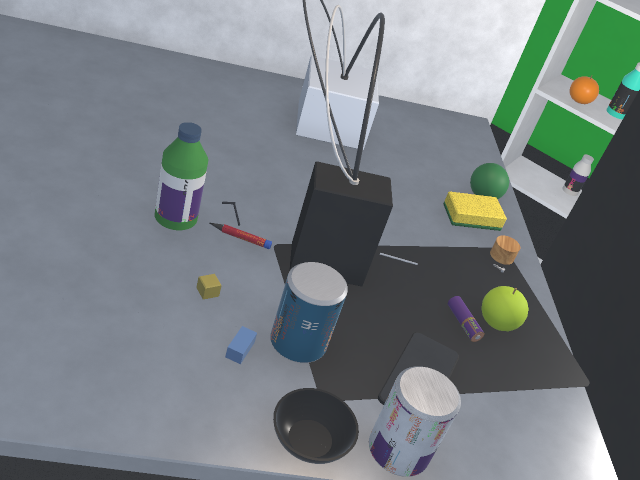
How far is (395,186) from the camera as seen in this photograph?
4.326 ft

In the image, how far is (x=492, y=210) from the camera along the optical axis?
50.48 inches

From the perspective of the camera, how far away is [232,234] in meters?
1.106

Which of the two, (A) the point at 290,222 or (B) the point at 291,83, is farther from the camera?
(B) the point at 291,83

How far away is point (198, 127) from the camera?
1029mm

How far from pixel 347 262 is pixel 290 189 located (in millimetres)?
221

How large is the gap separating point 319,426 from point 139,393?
0.208m

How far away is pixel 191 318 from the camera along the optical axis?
3.185ft

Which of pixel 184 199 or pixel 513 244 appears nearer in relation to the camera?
pixel 184 199

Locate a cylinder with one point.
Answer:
[505,250]

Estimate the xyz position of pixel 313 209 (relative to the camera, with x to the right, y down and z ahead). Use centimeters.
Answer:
(-0.9, -4.0, 101.1)

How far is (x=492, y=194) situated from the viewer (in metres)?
1.316

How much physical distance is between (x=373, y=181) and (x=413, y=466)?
37.9 cm

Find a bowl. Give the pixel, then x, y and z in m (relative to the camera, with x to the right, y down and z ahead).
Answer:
(315,425), at (-0.005, 0.214, 0.885)

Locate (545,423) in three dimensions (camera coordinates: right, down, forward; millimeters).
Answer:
(288, 234, 981)

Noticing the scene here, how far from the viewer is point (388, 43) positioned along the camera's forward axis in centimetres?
149.2

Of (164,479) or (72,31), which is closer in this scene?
(72,31)

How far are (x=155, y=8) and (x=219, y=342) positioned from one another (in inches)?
30.11

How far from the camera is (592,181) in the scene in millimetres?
1712
